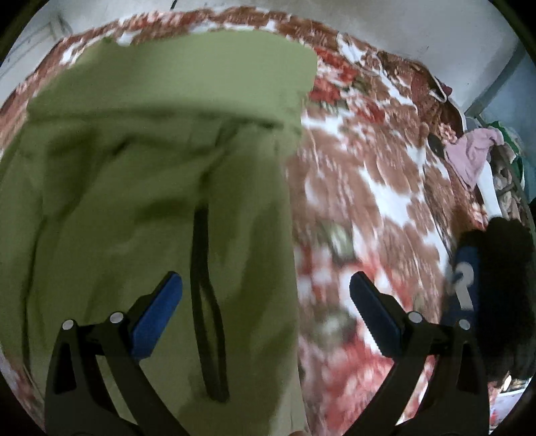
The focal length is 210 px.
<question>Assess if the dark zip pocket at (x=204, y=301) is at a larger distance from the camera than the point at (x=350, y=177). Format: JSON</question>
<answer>{"value": false}</answer>
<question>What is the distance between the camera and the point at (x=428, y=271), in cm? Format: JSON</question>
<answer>{"value_cm": 26.1}</answer>
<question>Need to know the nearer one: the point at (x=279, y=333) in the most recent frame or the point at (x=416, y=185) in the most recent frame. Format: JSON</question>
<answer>{"value": "point at (x=279, y=333) in the most recent frame"}</answer>
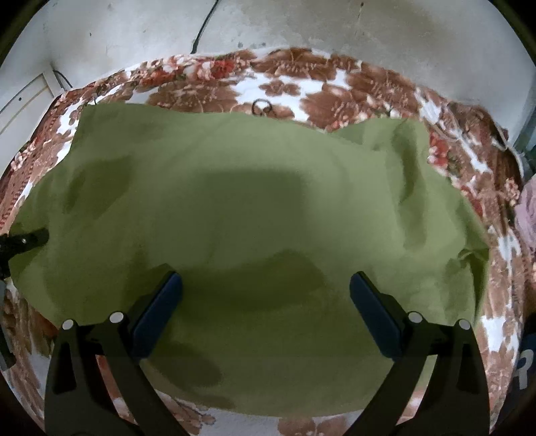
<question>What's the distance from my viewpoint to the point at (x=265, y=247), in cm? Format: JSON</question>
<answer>{"value_cm": 14.7}</answer>
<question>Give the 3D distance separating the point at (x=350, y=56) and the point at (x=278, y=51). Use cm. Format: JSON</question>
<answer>{"value_cm": 19.6}</answer>
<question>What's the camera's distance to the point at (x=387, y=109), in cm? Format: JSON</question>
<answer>{"value_cm": 36.8}</answer>
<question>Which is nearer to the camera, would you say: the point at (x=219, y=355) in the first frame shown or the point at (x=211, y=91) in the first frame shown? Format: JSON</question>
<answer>{"value": "point at (x=219, y=355) in the first frame shown"}</answer>
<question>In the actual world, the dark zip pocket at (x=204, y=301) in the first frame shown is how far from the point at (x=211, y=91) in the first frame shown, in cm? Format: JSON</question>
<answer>{"value_cm": 24.1}</answer>
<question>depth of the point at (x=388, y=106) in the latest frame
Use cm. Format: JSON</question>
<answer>{"value_cm": 37.1}</answer>
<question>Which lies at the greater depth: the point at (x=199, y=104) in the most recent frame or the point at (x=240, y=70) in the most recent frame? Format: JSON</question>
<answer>{"value": "point at (x=240, y=70) in the most recent frame"}</answer>
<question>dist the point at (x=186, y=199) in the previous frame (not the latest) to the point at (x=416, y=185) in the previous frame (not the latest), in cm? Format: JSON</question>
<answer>{"value_cm": 42.6}</answer>
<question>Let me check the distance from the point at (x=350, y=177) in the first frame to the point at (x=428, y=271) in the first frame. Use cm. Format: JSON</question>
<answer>{"value_cm": 21.4}</answer>
